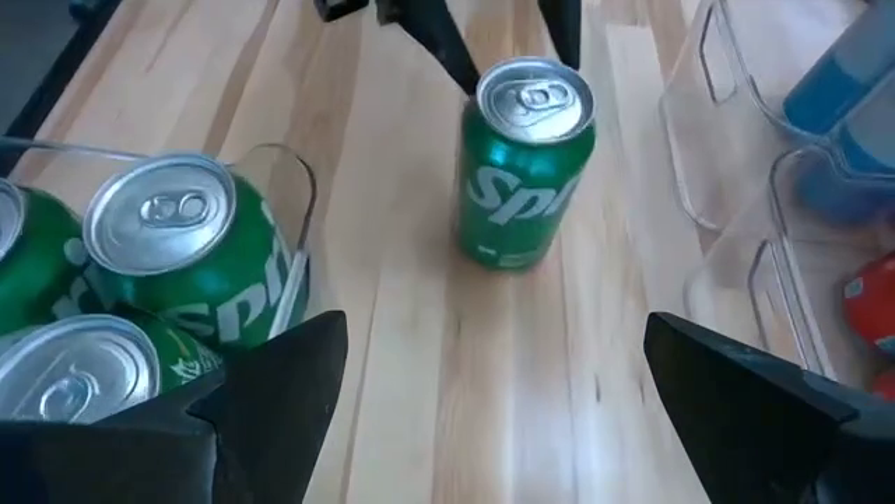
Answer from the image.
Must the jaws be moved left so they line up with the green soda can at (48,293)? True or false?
true
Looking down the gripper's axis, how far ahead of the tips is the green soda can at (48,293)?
6.1 centimetres
